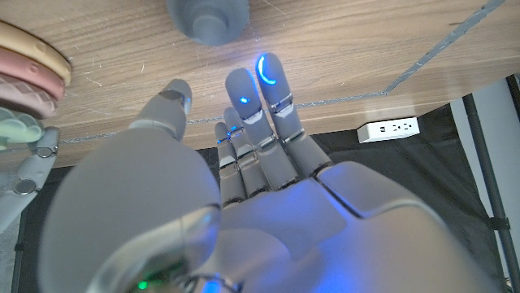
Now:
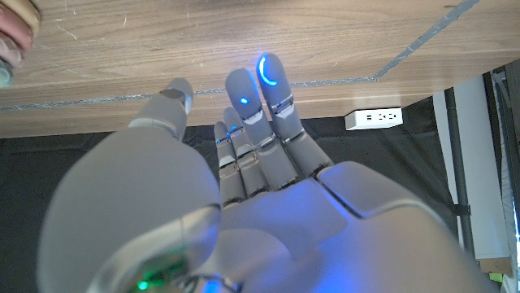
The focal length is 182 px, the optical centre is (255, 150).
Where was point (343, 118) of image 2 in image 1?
[355, 131]
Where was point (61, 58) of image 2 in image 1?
[88, 102]
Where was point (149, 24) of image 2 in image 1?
[164, 68]
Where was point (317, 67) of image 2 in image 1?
[324, 89]
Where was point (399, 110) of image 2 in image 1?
[414, 119]
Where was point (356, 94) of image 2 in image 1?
[367, 108]
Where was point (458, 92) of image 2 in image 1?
[478, 98]
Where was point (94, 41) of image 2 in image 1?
[116, 86]
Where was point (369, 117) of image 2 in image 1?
[382, 129]
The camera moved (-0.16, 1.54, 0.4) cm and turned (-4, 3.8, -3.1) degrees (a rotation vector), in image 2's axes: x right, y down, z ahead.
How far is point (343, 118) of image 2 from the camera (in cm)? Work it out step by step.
Same point in image 1: (355, 131)
Lens distortion: small
With the camera's turn undone = (355, 131) rotated by (4, -3.8, 3.1) degrees = (342, 124)
Disparity in y = 124 − 118 = 6 px, too small to triangulate
Estimated depth ≈ 61.2 cm
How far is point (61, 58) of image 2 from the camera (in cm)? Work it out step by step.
Same point in image 1: (88, 102)
Lens distortion: small, but non-square pixels can throw off triangulation
Estimated depth ≈ 24.2 cm
